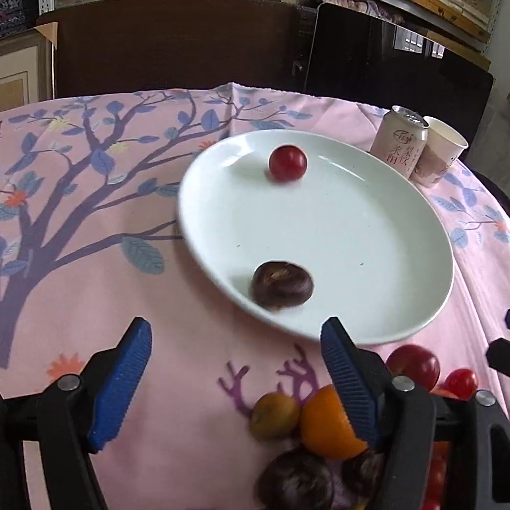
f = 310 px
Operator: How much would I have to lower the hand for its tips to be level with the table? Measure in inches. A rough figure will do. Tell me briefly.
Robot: The drop is 3 inches.
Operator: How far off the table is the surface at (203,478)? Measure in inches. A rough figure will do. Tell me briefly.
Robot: It's 0 inches up.
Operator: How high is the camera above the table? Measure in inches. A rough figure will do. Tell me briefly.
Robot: It's 7 inches up.
